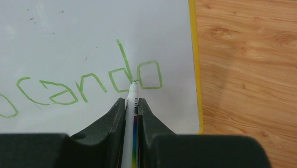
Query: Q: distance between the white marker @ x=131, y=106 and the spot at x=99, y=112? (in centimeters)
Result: Around 11.2 cm.
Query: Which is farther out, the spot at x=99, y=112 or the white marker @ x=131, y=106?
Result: The spot at x=99, y=112.
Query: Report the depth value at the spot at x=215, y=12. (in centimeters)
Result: Around 40.0 cm.
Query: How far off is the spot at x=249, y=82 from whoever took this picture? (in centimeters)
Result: Around 33.6 cm.
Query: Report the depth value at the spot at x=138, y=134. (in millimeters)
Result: Around 109 mm.
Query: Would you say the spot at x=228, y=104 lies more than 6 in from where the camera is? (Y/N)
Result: Y.
